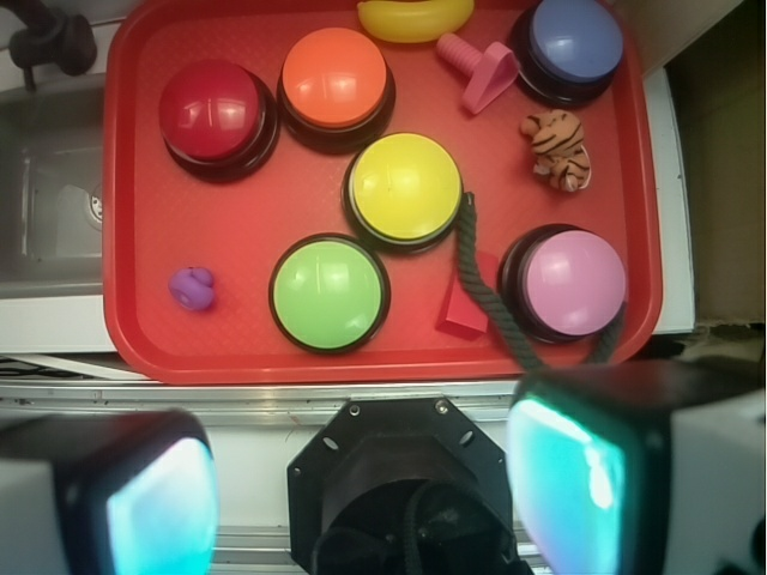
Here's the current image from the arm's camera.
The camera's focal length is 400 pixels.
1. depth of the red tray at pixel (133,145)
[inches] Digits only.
12.4
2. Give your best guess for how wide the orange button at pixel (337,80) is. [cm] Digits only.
7.7
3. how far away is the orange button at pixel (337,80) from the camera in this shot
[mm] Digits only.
272
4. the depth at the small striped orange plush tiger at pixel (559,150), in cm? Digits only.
25.8
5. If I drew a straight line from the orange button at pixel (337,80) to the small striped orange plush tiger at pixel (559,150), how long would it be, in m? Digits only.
0.159
